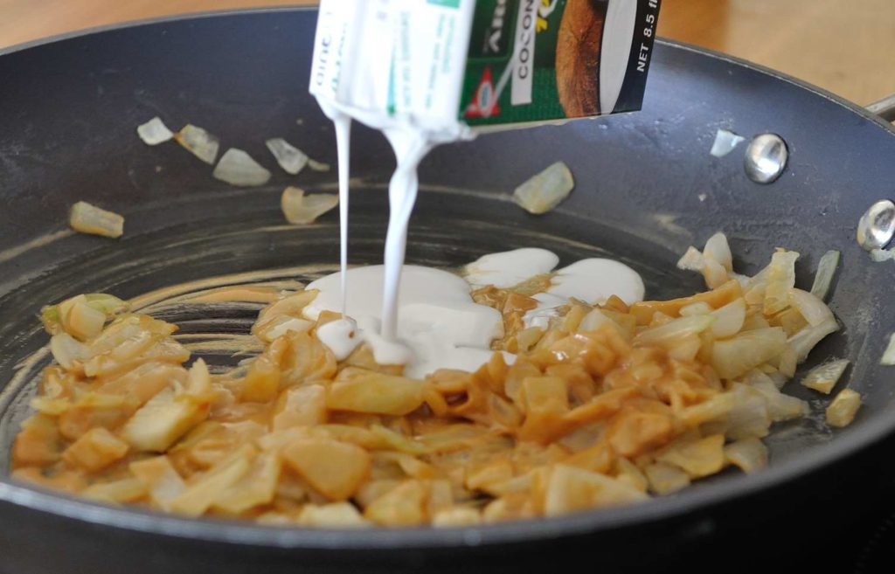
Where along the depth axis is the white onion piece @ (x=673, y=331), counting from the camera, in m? 0.396 m
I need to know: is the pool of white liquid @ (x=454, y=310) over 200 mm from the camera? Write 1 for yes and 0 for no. 1
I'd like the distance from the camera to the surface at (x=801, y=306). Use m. 0.414 m
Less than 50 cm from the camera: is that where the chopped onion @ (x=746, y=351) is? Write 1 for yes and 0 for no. 1
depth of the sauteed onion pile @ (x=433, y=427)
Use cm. 38.0 cm
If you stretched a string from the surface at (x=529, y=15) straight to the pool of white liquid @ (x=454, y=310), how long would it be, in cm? 9.5 cm
